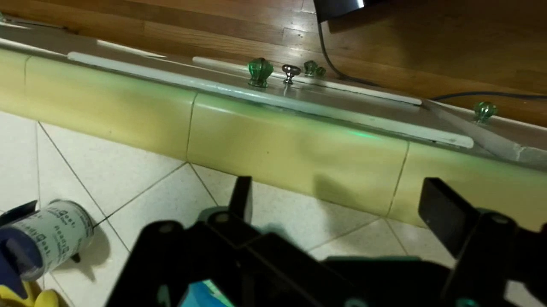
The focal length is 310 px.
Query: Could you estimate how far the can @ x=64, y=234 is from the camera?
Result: 26.5 cm
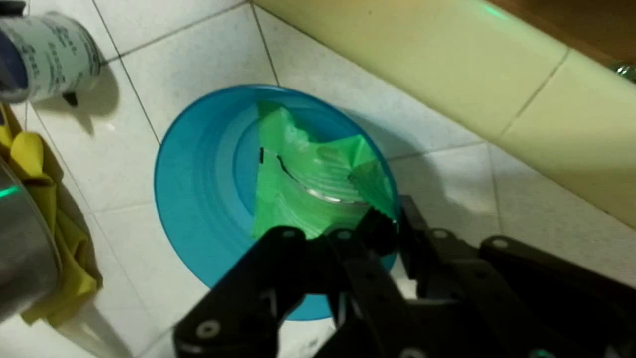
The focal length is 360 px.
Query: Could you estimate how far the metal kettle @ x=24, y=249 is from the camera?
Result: 29.6 cm
